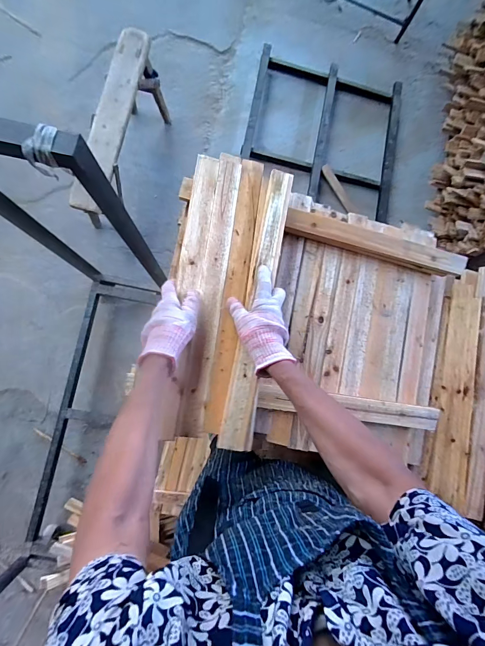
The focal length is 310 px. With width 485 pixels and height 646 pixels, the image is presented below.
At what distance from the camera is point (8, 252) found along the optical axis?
5.893 feet

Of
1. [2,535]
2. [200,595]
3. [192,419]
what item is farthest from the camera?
[2,535]

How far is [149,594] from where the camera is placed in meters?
0.24

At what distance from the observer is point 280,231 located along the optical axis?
565mm

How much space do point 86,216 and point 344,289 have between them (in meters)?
1.70

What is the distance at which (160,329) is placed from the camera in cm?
45.1

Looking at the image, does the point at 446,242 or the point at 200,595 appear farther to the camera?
the point at 446,242

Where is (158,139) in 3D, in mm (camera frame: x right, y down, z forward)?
(-549, -1198, 2036)

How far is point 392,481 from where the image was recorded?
0.35 meters

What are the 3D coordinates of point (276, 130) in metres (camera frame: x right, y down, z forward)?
(0.227, -1.292, 2.096)

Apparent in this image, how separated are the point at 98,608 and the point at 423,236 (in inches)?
31.28

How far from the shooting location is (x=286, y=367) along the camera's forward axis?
0.46m

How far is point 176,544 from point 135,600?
317mm

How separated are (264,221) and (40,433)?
189.6 cm

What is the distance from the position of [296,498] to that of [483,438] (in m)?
0.52

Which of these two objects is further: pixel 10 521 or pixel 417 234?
pixel 10 521

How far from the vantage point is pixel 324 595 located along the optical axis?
231 millimetres

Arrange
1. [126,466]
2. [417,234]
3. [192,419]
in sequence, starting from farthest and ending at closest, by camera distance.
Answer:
[417,234] > [192,419] > [126,466]

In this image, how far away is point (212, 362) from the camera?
1.731 feet

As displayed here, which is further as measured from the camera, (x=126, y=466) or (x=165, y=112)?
(x=165, y=112)

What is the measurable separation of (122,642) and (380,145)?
253.9cm

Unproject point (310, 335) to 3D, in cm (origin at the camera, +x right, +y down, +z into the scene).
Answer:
(13.8, 2.6, 63.6)

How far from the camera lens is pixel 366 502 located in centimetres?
36.9
